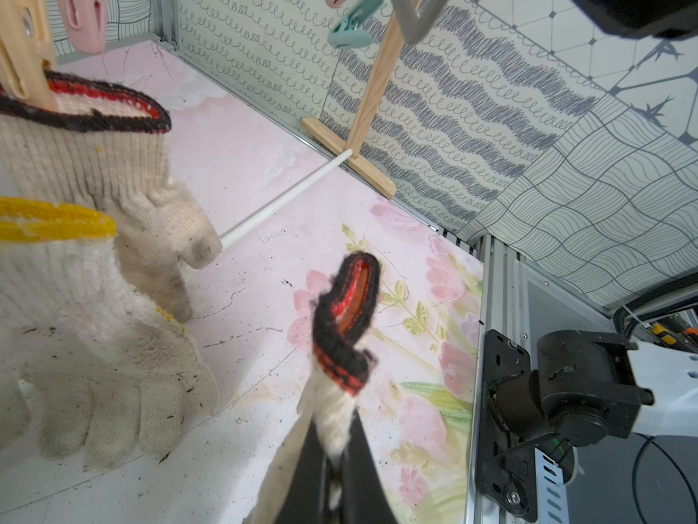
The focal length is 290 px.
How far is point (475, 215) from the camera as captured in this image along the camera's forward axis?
581 mm

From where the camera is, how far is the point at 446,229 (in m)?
0.624

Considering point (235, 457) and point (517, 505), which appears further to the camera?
point (517, 505)

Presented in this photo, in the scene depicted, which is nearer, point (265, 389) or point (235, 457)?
point (235, 457)

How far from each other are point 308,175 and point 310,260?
0.156 metres

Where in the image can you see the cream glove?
[350,313]

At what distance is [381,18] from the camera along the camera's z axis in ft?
1.399

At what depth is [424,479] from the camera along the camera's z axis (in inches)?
12.31

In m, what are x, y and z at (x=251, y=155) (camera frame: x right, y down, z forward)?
(-0.152, -0.155, 0.445)

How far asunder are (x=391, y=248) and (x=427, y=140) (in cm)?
19.9

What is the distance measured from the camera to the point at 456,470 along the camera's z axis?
0.332m

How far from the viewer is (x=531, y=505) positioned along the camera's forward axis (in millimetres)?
336

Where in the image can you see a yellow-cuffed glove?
(56, 290)

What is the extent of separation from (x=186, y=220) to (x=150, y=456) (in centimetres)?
18.7

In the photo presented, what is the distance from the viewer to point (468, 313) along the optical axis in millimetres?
463

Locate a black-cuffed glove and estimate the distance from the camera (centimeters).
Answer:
(103, 149), 13.0 centimeters

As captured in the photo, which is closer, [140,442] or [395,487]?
[140,442]

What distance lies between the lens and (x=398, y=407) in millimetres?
340

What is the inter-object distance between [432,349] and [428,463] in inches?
4.85

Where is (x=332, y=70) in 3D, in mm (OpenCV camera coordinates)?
(-30, -310, 499)
